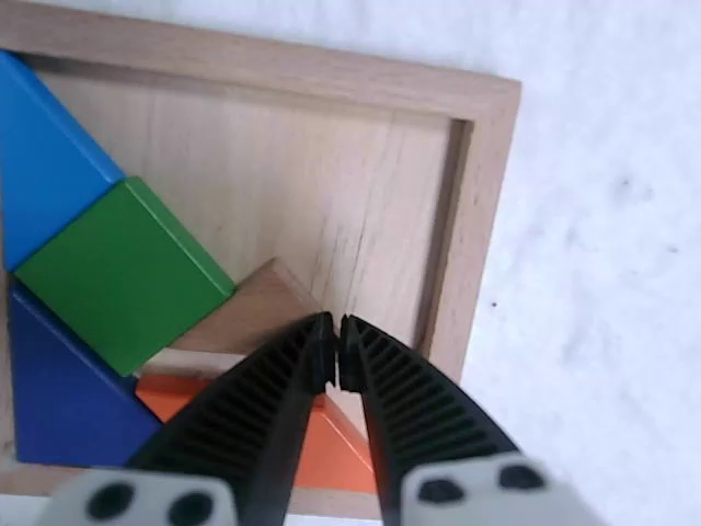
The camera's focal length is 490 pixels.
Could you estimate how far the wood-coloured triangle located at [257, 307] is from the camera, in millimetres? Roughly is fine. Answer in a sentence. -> The depth of the wood-coloured triangle located at [257, 307] is 121 mm.
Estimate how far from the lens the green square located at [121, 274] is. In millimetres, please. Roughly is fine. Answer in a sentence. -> The green square located at [121, 274] appears at a camera distance of 112 mm.
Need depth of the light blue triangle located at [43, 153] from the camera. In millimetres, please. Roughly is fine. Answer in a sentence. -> From the viewpoint of this photo, the light blue triangle located at [43, 153] is 105 mm away.
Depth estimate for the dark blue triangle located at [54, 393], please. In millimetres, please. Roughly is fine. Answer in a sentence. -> The z-distance from the camera to the dark blue triangle located at [54, 393] is 121 mm.
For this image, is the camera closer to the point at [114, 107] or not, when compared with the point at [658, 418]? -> yes
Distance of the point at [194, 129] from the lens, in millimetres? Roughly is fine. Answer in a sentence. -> The range from the camera to the point at [194, 129] is 114 mm.
